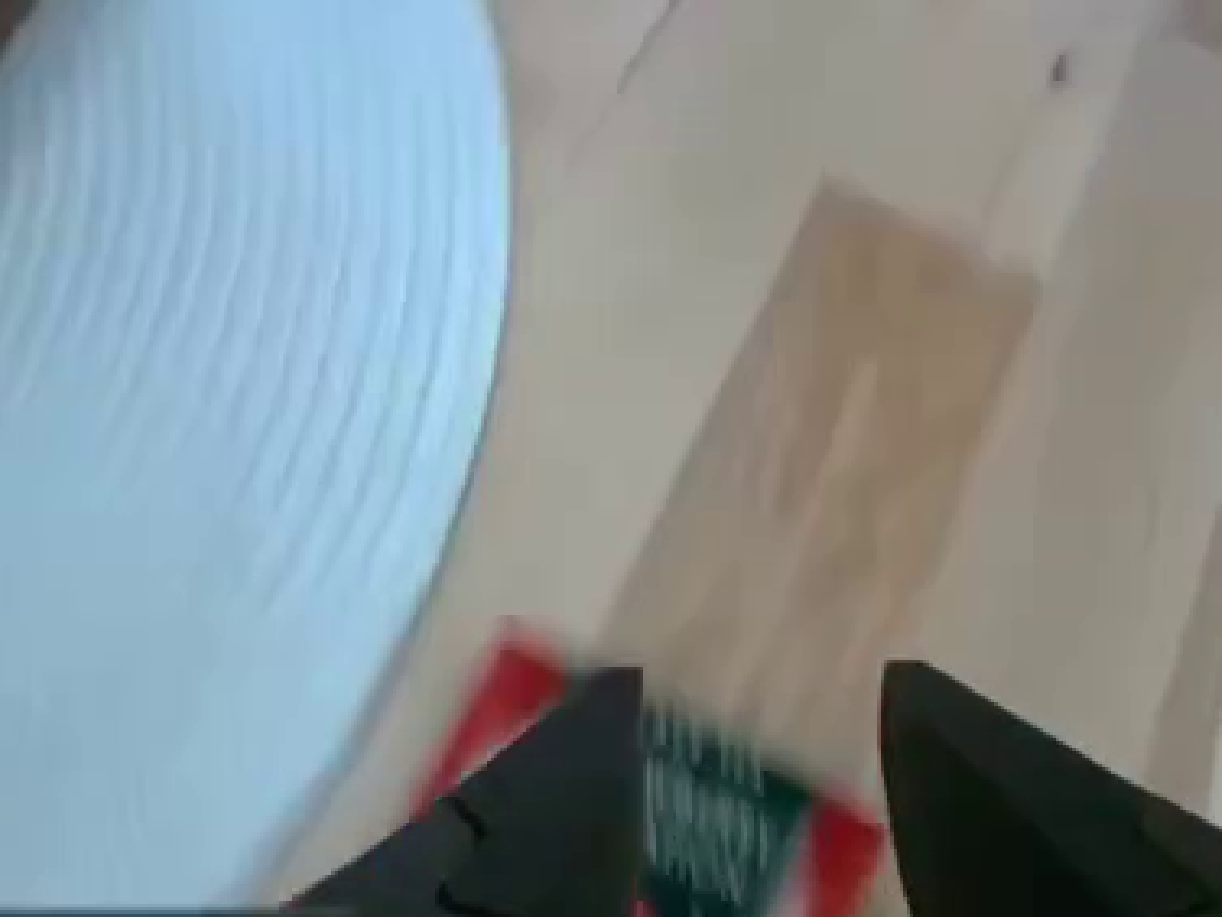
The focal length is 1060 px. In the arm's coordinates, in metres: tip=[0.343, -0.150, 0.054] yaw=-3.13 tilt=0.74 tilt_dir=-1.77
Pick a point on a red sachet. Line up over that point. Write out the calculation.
Red sachet: pixel (719, 834)
Spot straight below the gripper: (682, 788)
Error right in the image ≈ 0.006 m
Error up in the image ≈ -0.006 m
Image right, in the arm's axes = (cos(yaw), sin(yaw)) = (cos(-3.13), sin(-3.13)) = (-1.000, -0.012)
Image up, in the arm's axes = (-sin(yaw), cos(yaw)) = (0.012, -1.000)
Move = error right · image right + error up · image up = 0.006 · (-1.000, -0.012) + (-0.006) · (0.012, -1.000) = (-0.006, 0.006) m
Goal = tip + move = (0.343, -0.150) + (-0.006, 0.006) = (0.337, -0.144) m
Length of the move = √((-0.006)² + 0.006²) = 0.008 m
Lined up before the move (within 0.02 m)? 0.008 < 0.02, so yes
